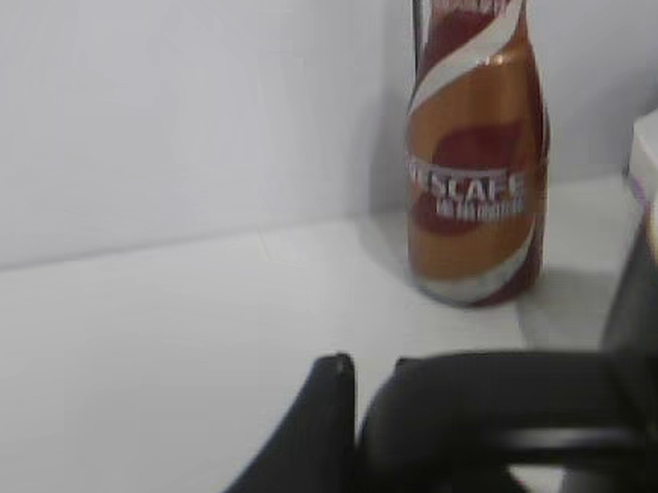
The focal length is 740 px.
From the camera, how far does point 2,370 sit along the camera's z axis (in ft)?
0.989

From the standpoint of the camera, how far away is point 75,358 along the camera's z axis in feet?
0.997

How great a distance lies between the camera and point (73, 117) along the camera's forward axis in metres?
0.330

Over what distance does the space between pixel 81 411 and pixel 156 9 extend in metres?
0.163

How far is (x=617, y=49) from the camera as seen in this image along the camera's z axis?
0.359 m

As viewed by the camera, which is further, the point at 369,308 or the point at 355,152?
the point at 355,152

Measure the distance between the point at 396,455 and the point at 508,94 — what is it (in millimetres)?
208

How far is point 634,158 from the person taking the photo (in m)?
0.230

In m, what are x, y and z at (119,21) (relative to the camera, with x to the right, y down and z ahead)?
(-0.087, -0.094, 0.312)

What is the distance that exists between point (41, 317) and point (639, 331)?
29.2 cm

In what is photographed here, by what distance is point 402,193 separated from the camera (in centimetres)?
37.6

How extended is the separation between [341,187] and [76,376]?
0.492ft

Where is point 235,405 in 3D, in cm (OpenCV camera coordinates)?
(-3.3, 5.7, 27.4)

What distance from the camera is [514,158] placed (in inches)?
10.66

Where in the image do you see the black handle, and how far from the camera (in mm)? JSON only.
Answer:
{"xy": [505, 420], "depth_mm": 76}

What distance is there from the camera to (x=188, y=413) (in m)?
0.273

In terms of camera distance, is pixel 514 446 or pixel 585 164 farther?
pixel 585 164

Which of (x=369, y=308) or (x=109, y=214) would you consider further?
(x=109, y=214)
